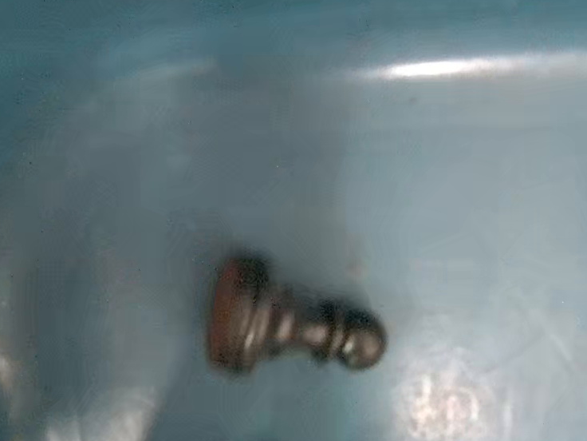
[request] please estimate depth for the spot at pixel column 449, row 49
Options: 0.041 m | 0.078 m | 0.150 m | 0.287 m
[reply] 0.078 m
[request] how far away is the spot at pixel column 184, row 96 from the camera in this shot
Options: 0.077 m | 0.017 m | 0.037 m | 0.161 m
[reply] 0.077 m
[request] For this image, determine the depth of the spot at pixel column 111, row 179.
Options: 0.122 m | 0.191 m | 0.078 m
[reply] 0.078 m
[request] The spot at pixel column 384, row 226 — depth?
Options: 0.082 m | 0.135 m | 0.050 m
[reply] 0.082 m
[request] How far away from the viewer does the spot at pixel column 74, row 360 sit?
Options: 0.083 m | 0.237 m | 0.140 m
[reply] 0.083 m
[request] What is the distance between the spot at pixel column 509, row 435 and the spot at pixel column 68, row 195, measured point to point?
Options: 0.078 m | 0.125 m
[reply] 0.078 m
